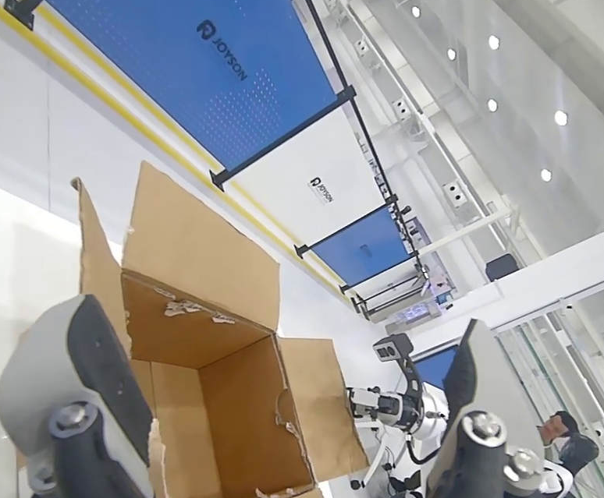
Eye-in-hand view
Find the depth of the surface at (x=36, y=259).
1: 0.17 metres
2: 0.74 metres
3: 0.45 metres
4: 0.28 metres
-> 3
From the camera, how far is the surface at (x=549, y=390)?
1: 1.72 metres
2: 6.71 metres
3: 13.28 metres
4: 3.39 metres
-> 2
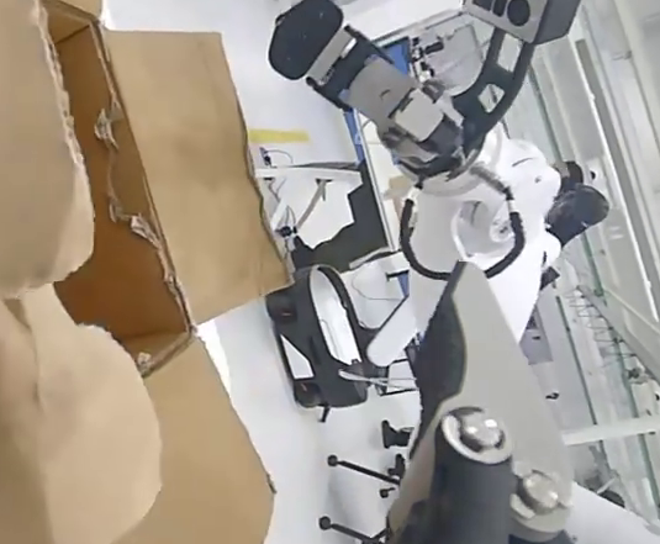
Find the depth of the surface at (x=650, y=52).
1: 3.81 metres
2: 7.29 metres
-> 2
From the camera, how far is the surface at (x=137, y=526)?
1: 0.45 metres
2: 0.27 metres
-> 2
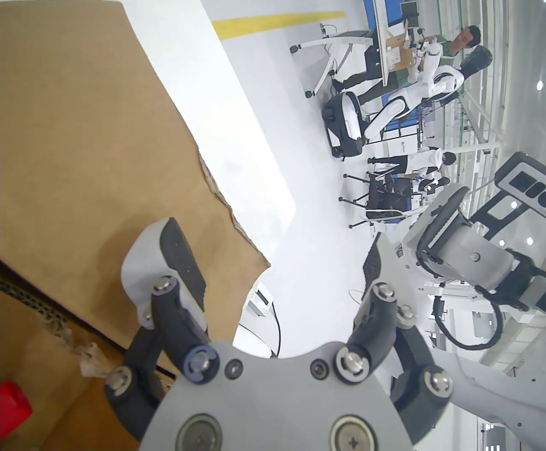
Find the depth of the surface at (x=265, y=335).
1: 1.43 metres
2: 0.78 metres
-> 1
From the camera, how far is the surface at (x=361, y=245)?
1: 3.18 metres
2: 1.58 metres
3: 4.51 metres
4: 2.24 metres
-> 1
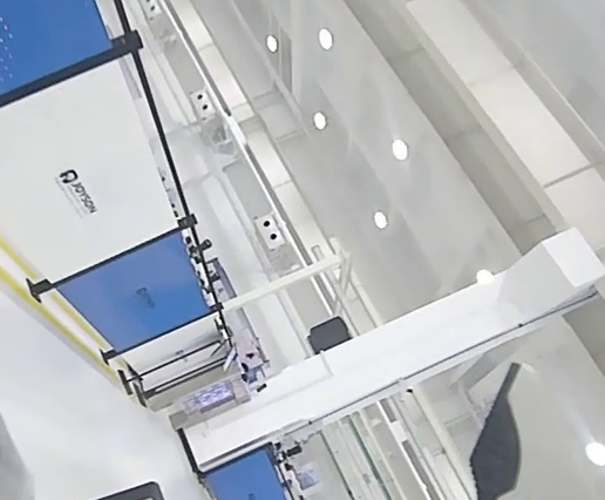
Find the depth of the surface at (x=325, y=297).
1: 3.81 metres
2: 1.85 metres
3: 7.83 metres
-> 3
From the camera, how far is the surface at (x=238, y=42)?
1: 17.74 metres
2: 9.00 metres
3: 4.57 metres
4: 34.94 metres
-> 2
